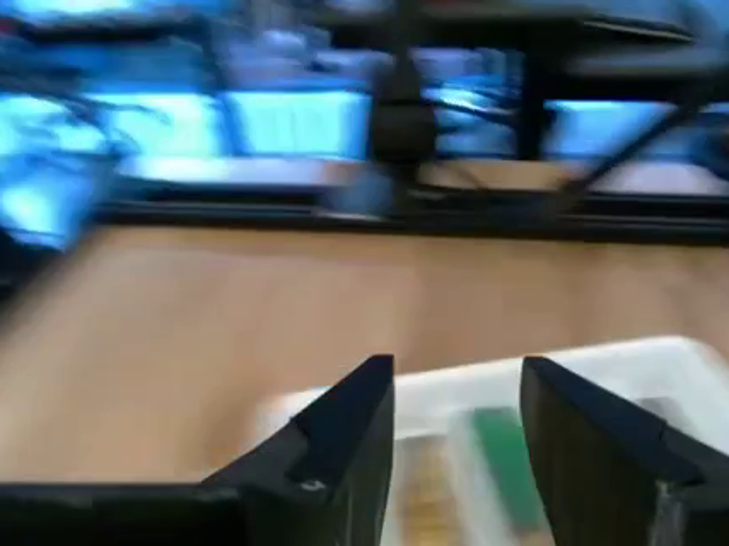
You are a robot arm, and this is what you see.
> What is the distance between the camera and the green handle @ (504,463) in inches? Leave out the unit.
13.2
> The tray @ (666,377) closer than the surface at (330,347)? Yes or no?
yes
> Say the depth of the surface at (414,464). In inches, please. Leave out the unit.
13.9
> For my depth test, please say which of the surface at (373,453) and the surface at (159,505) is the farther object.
surface at (373,453)
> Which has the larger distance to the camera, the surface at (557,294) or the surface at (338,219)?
surface at (338,219)
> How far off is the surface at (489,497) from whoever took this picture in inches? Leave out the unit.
12.5
